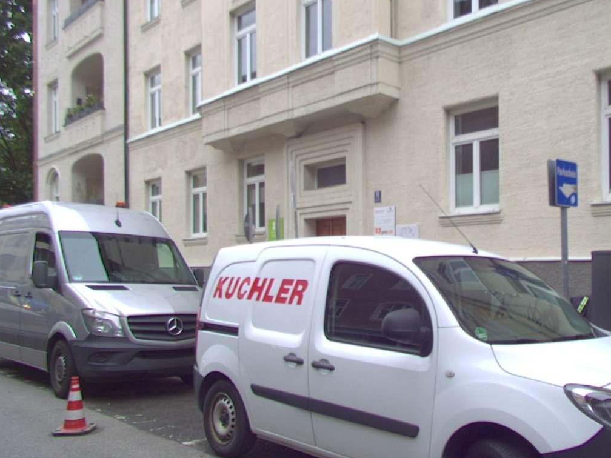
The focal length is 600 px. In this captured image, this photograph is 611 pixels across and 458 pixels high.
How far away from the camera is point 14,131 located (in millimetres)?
48678

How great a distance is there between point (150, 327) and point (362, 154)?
675 cm

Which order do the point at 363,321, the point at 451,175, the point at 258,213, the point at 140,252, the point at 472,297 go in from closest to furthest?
the point at 472,297 < the point at 363,321 < the point at 140,252 < the point at 451,175 < the point at 258,213

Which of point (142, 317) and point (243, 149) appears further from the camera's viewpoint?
point (243, 149)

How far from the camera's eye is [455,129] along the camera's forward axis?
11391 mm

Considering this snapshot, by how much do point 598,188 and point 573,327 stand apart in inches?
218

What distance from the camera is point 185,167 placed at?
1901cm

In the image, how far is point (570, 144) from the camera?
926 centimetres

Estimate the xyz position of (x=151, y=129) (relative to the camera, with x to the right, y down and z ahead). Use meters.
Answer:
(-5.12, -3.23, 21.54)

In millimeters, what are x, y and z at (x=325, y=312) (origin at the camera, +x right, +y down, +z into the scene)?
(146, 551, 4113)

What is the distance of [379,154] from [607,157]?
483 centimetres

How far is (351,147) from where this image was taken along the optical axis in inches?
519

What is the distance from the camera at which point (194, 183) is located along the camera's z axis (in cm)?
1918

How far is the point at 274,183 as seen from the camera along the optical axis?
15.4m

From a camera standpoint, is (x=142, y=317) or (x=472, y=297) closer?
(x=472, y=297)

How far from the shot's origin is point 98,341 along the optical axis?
23.8ft

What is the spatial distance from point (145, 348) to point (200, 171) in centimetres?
1170

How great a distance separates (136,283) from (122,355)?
1.12 metres

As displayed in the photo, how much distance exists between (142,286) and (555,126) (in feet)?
22.0

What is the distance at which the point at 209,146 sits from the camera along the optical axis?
17.0 metres

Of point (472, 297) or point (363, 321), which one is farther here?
point (363, 321)

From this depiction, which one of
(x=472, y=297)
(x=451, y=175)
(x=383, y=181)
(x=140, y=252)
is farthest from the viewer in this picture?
(x=383, y=181)

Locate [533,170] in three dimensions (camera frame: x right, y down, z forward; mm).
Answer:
(3794, -958, 9747)
